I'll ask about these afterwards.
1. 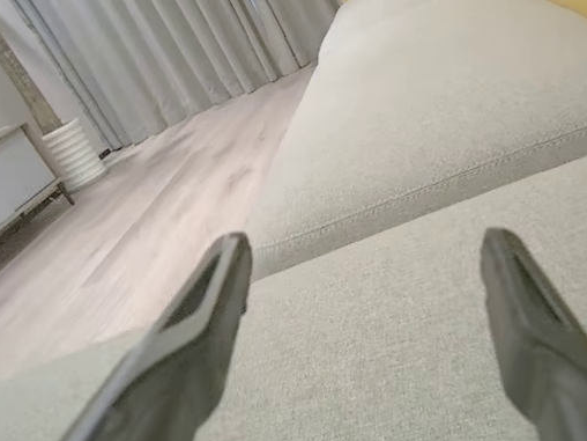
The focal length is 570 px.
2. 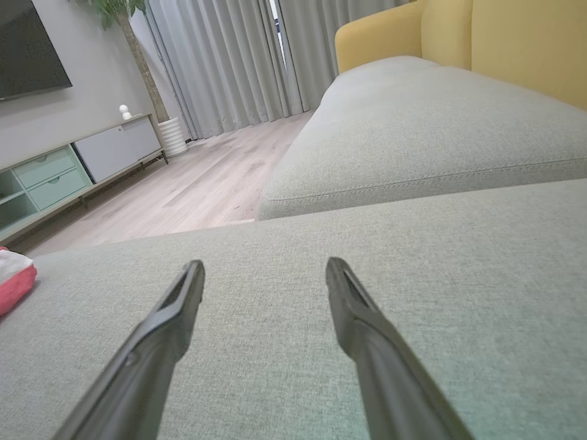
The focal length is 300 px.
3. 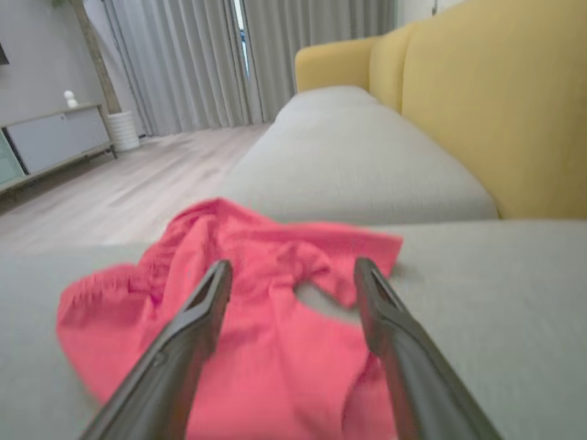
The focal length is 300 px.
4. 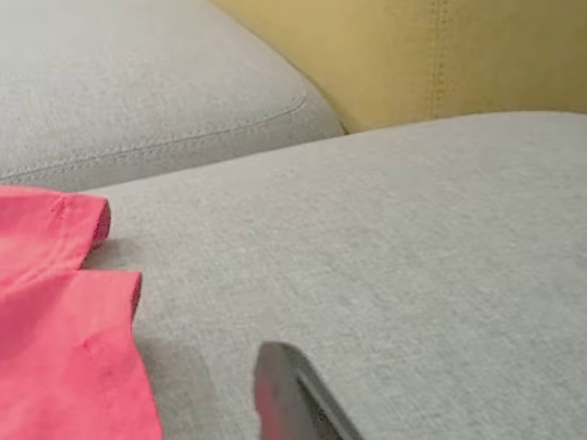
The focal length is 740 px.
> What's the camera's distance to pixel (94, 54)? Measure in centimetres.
67.1 cm
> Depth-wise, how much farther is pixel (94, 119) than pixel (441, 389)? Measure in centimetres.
32.9 cm
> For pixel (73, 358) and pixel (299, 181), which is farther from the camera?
Pixel (299, 181)
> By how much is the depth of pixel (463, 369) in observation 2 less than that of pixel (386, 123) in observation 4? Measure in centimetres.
49.1 cm
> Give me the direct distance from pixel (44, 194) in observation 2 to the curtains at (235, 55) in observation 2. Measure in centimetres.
246.9 cm
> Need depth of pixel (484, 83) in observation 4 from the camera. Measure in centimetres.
58.4 cm
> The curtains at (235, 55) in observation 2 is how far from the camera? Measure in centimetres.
335.3 cm
